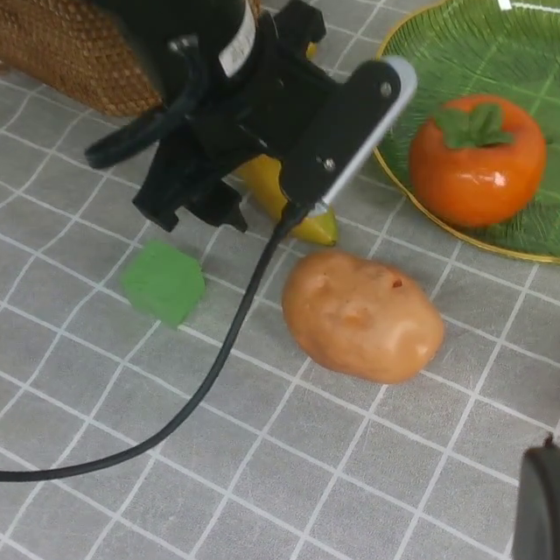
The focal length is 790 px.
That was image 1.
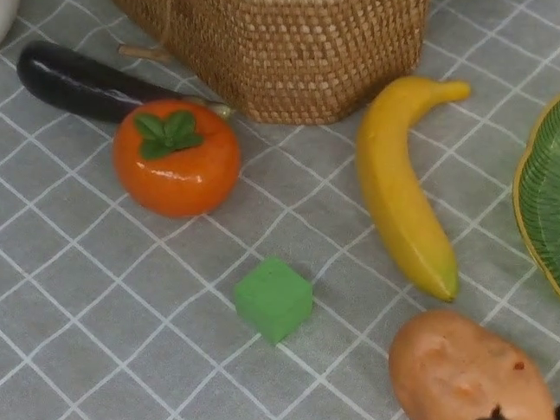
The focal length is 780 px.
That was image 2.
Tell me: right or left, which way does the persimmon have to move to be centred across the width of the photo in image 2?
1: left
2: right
2
